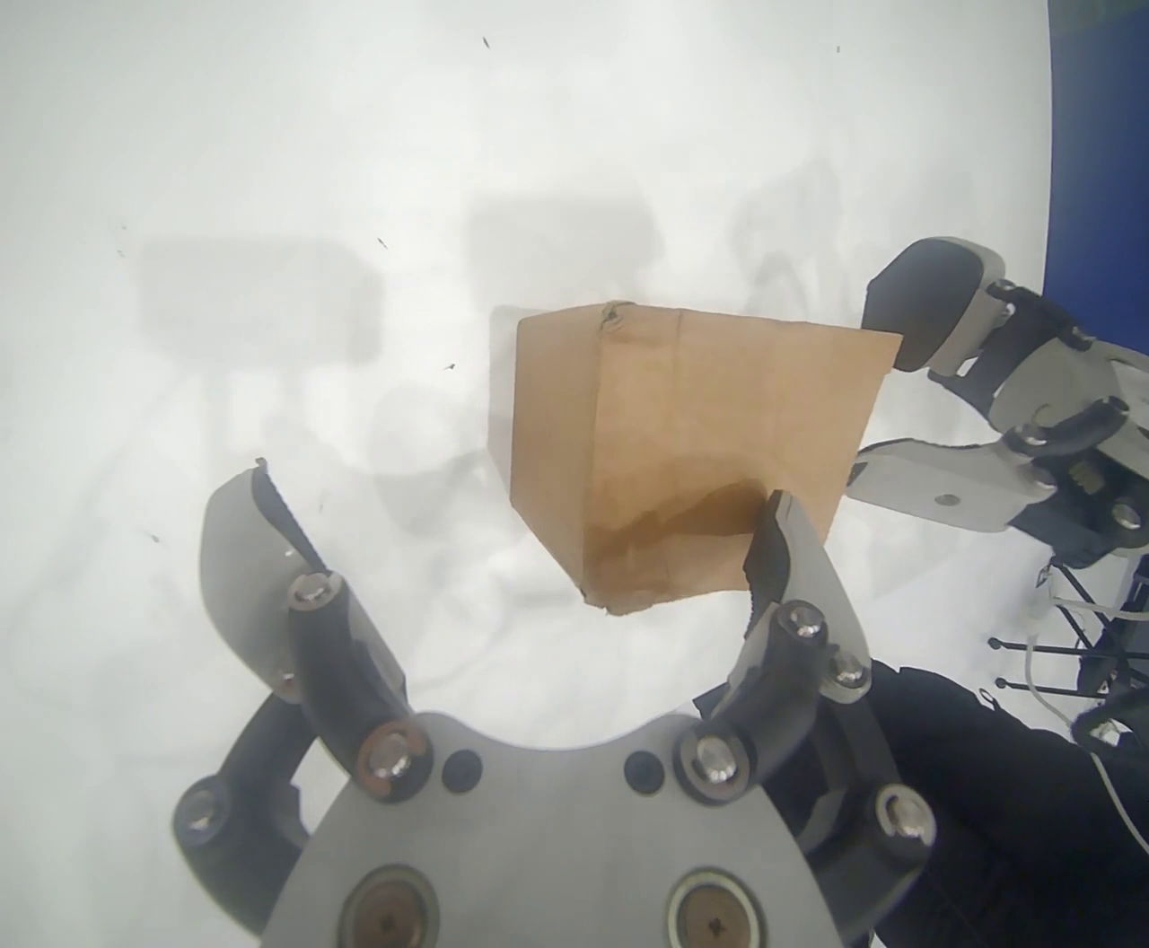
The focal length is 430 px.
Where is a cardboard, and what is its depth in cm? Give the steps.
Pixel: (656, 425)
Edges: (679, 598), (711, 313)
Size in the image = sqrt((711 - 679)^2 + (598 - 313)^2) = 287 px
Actual size: about 7.9 cm
Depth = focal length * actual size / size in the image = 430 * 7.9 / 287 = 11.8 cm
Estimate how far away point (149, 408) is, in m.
0.13
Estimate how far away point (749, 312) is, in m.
0.21
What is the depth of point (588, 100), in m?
0.16
